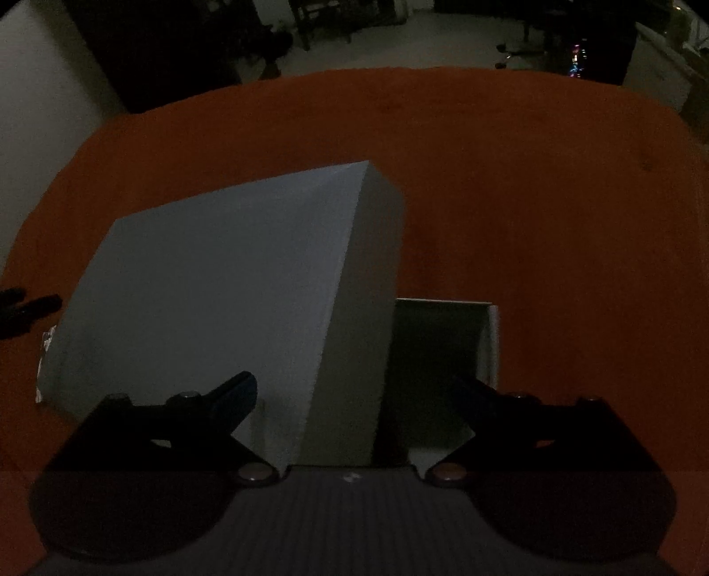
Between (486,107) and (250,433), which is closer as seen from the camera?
(250,433)

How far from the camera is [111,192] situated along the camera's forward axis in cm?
60.8

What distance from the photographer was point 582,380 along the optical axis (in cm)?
29.5

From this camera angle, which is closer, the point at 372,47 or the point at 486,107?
the point at 486,107

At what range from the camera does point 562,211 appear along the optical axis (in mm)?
384

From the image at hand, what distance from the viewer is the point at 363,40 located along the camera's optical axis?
1812 millimetres

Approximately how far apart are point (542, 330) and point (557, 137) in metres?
0.365

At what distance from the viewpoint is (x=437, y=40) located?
1656mm

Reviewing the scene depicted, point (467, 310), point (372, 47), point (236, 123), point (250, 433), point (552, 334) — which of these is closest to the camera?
point (250, 433)

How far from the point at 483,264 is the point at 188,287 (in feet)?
1.041

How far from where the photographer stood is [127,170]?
637 mm

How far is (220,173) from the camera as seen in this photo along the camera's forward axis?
0.537m

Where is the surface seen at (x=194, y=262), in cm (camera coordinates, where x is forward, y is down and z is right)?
(19.7, -2.7, -10.7)

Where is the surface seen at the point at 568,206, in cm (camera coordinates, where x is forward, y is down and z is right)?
(38.6, -13.7, 29.5)

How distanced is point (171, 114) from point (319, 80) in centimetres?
46.1

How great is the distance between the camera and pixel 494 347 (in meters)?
0.207

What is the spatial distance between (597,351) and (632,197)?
28.3 centimetres
